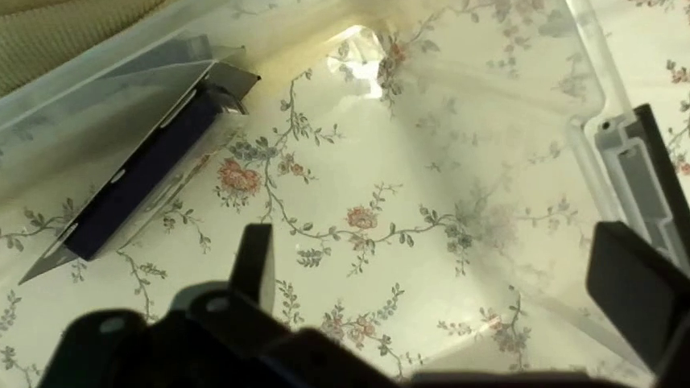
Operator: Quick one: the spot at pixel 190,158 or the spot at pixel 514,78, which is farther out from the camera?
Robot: The spot at pixel 514,78
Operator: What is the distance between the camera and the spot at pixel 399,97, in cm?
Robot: Approximately 49.9 centimetres
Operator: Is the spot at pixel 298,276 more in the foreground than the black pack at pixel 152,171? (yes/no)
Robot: No
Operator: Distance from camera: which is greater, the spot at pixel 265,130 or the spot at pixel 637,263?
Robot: The spot at pixel 265,130
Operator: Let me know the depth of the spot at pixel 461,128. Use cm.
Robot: Approximately 50.6 centimetres
